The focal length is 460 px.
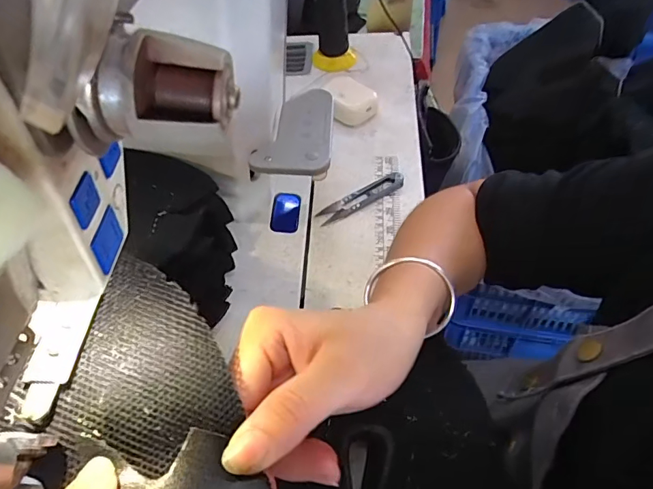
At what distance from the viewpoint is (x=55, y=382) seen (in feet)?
0.567

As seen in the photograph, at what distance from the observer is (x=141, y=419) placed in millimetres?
175

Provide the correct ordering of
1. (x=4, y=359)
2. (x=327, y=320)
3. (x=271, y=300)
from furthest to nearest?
(x=271, y=300) → (x=327, y=320) → (x=4, y=359)

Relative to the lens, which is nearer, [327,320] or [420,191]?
[327,320]

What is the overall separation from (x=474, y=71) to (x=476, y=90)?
0.052 meters

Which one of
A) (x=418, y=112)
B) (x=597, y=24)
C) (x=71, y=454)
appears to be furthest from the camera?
(x=597, y=24)

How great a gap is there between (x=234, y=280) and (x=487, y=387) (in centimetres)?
31.3

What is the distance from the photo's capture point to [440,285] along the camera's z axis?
0.951ft

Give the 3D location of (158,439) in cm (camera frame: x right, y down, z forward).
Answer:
(-6.3, 7.3, 17.3)

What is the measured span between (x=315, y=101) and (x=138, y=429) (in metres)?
0.342

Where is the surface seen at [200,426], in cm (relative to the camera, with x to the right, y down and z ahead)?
(-4.8, 6.9, 17.5)

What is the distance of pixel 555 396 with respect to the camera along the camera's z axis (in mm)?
288

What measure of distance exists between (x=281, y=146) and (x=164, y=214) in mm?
118

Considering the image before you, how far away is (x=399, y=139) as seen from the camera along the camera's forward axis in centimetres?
53.7

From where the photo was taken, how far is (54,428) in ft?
0.552

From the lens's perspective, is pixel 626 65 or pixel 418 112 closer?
pixel 418 112

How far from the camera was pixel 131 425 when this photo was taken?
0.174 m

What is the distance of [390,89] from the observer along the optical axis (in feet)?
1.890

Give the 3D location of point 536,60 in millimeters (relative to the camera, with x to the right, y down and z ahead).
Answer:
(386, -339, 851)

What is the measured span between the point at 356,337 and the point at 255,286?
0.785 ft

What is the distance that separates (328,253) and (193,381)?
276 mm

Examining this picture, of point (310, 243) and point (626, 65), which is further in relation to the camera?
point (626, 65)

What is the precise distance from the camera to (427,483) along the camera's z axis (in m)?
0.293
